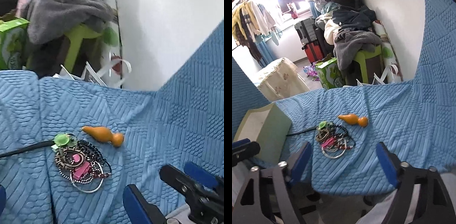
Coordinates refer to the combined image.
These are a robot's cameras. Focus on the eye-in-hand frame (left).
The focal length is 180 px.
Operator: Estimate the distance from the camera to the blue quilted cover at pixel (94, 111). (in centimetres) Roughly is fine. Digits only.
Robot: 39
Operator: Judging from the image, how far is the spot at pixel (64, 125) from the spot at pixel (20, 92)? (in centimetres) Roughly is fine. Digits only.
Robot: 12
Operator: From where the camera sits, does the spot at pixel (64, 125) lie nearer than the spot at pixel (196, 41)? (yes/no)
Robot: yes
